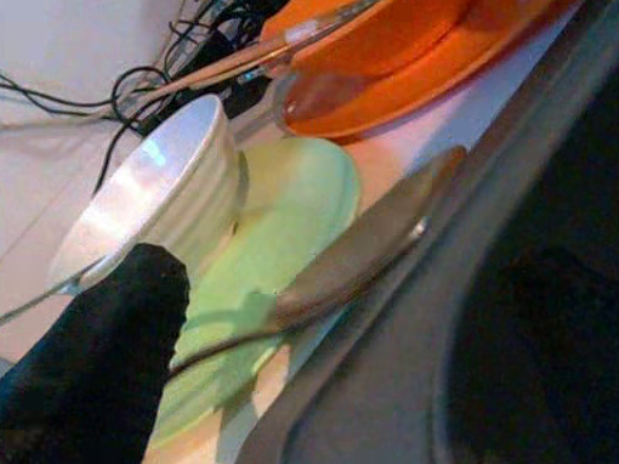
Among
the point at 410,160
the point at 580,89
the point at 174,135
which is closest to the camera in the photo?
the point at 580,89

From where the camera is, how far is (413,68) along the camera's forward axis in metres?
0.293

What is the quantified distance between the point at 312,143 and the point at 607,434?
26.2 centimetres

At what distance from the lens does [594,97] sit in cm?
19.9

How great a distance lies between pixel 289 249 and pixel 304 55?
0.345 ft

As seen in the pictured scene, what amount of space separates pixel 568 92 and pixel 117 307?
0.665 ft

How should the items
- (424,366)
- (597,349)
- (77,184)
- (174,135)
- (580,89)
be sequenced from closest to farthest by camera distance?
1. (597,349)
2. (424,366)
3. (580,89)
4. (174,135)
5. (77,184)

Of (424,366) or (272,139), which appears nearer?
(424,366)

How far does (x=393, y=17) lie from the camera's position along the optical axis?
0.247 m

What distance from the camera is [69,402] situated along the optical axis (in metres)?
0.060

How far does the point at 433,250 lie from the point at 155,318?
13.6cm

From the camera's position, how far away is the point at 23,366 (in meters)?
0.064

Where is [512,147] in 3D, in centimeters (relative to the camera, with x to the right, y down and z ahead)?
(8.6, -3.6, 20.3)

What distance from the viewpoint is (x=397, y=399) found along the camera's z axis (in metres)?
0.164

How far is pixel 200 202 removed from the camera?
271 millimetres

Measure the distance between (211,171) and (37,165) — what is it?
1.655ft

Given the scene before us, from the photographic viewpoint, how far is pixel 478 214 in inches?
7.56

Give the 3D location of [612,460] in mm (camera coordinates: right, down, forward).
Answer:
(42, 32, 66)

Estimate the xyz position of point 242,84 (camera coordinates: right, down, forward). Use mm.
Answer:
(-71, -155, 506)

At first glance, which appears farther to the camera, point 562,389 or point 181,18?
point 181,18

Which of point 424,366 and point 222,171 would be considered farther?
point 222,171

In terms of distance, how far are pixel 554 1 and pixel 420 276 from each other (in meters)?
0.162

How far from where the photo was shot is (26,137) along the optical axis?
25.36 inches
